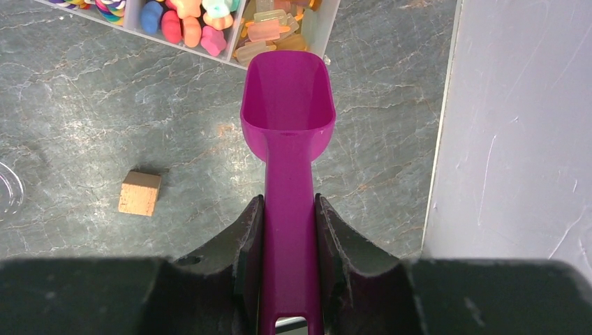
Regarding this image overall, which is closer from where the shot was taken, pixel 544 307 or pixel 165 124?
pixel 544 307

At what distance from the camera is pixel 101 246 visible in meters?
0.311

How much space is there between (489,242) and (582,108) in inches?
7.34

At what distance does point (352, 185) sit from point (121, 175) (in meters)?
0.252

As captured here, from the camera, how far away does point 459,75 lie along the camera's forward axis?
35.4 cm

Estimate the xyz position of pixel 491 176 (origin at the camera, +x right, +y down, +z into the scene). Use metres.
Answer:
(0.240, 0.010, 0.365)

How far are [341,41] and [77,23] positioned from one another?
23.1 centimetres

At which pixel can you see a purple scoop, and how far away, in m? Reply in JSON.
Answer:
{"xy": [287, 91], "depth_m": 0.165}

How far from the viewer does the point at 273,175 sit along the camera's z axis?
0.128 metres

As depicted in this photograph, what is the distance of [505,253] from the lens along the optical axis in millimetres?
356

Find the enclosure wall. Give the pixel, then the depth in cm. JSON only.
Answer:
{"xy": [517, 139], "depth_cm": 32.5}

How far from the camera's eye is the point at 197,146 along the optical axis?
30.2 centimetres

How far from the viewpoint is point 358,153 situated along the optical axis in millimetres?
355

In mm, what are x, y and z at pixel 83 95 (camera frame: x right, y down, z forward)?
(-183, -64, 259)

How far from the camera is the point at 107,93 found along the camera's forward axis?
0.264 metres

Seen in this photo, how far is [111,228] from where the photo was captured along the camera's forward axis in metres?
0.307

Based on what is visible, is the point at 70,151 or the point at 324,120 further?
the point at 70,151

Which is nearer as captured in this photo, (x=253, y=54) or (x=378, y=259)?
(x=378, y=259)
